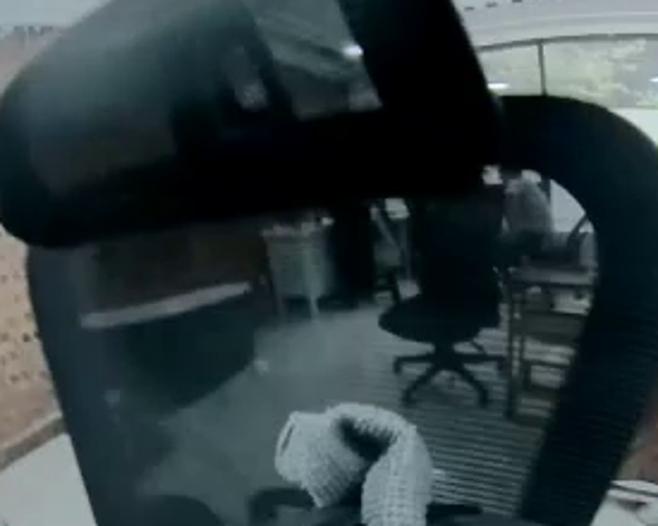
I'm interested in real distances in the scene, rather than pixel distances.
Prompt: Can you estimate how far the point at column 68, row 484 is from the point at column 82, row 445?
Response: It's about 1792 millimetres.

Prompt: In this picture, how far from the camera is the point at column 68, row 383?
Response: 303 millimetres.

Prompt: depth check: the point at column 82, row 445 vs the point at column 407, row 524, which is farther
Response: Probably the point at column 82, row 445.

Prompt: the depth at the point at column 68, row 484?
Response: The point at column 68, row 484 sits about 1436 millimetres away.

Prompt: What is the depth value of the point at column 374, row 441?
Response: About 103 millimetres from the camera.

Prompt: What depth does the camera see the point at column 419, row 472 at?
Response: The depth is 92 millimetres.

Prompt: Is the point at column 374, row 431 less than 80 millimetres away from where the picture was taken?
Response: No

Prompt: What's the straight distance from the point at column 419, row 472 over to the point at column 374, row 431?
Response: Roughly 19 millimetres in a straight line.

